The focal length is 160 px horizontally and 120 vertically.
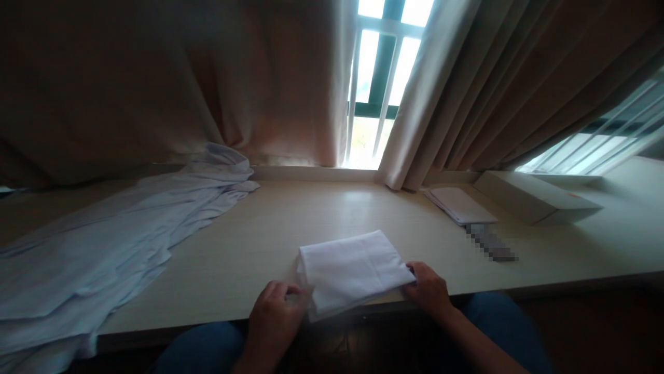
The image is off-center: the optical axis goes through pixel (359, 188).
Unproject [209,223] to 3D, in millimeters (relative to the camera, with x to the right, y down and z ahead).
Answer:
(-464, 143, 507)

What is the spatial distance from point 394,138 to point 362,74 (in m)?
0.950

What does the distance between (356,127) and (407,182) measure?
484 mm

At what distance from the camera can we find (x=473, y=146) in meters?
0.754

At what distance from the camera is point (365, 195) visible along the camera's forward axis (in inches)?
31.21

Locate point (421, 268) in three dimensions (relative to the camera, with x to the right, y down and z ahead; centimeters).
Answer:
(14.2, 24.5, 37.9)

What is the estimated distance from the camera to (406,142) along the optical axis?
61.6 centimetres

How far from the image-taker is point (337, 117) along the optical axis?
616 mm

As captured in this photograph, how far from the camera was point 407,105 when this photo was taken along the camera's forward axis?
56.2cm

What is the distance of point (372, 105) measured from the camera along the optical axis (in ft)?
2.281

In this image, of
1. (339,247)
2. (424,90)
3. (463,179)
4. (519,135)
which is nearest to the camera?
(339,247)

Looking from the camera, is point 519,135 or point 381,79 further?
point 519,135

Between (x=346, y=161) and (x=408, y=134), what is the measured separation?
35.1cm

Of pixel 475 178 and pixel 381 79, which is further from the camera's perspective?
pixel 475 178

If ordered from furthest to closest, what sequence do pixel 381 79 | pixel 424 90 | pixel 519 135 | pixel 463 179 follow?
pixel 463 179, pixel 519 135, pixel 381 79, pixel 424 90

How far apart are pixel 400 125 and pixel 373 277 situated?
0.634 metres

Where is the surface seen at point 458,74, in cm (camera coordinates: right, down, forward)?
(27.6, -41.9, 45.7)

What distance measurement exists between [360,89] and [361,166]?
926 mm

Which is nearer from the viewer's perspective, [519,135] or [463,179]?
[519,135]

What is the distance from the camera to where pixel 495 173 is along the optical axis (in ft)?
2.676

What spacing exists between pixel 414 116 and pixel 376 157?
1.008ft

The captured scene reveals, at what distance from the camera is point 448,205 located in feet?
2.185

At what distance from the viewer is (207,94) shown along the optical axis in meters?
0.513
